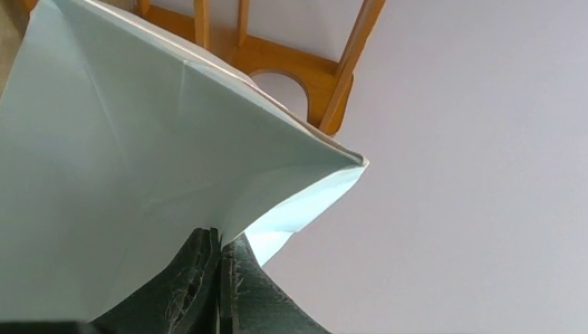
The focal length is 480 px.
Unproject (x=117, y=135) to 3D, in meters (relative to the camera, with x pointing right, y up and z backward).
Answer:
(-0.054, 0.010, -0.142)

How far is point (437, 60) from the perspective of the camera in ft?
1.99

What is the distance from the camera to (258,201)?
0.13m

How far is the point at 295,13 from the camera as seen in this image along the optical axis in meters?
0.60

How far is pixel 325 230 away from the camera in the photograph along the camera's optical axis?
72.5 cm

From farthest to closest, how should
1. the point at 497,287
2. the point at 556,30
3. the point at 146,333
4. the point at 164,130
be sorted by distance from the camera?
the point at 497,287 > the point at 556,30 > the point at 164,130 > the point at 146,333

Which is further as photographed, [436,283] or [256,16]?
[436,283]

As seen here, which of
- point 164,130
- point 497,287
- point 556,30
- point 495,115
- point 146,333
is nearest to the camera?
point 146,333

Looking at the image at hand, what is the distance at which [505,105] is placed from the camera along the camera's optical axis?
0.62 m

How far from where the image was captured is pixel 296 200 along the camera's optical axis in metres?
0.14

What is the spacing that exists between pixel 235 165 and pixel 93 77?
52mm

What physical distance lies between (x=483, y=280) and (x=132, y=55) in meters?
0.69

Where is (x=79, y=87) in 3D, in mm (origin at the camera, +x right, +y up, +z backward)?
(-66, 24, -142)

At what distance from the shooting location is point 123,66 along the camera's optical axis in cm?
13.7

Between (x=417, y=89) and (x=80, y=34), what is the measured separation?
1.757 feet

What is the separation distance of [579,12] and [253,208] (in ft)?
1.92

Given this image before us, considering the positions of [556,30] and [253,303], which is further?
[556,30]

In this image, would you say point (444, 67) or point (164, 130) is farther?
point (444, 67)

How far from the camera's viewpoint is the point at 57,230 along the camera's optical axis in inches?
5.89

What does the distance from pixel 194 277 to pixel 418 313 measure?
721 millimetres

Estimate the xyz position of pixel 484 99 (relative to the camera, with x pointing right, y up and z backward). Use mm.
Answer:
(235, 84, -621)

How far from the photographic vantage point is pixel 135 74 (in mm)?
136

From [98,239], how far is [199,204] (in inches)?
1.51
